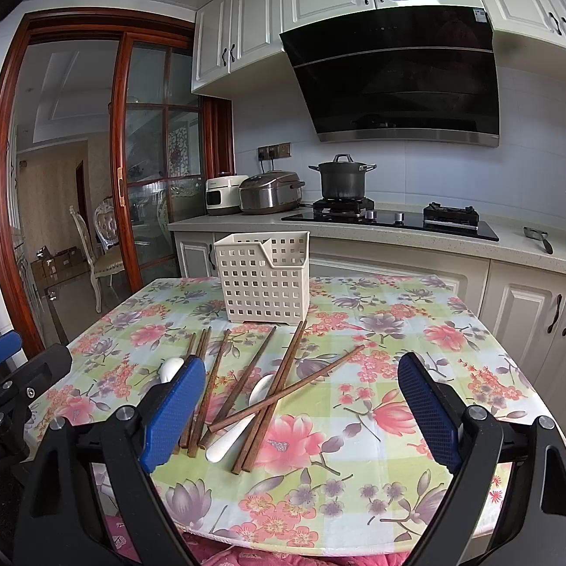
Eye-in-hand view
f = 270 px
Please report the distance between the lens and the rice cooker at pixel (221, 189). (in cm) Approx. 137.7 centimetres
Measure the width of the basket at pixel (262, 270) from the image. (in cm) Approx. 14.9 centimetres
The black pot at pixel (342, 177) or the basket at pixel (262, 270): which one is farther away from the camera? The black pot
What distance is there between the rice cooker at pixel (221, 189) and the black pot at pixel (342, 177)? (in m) Approx. 0.718 metres
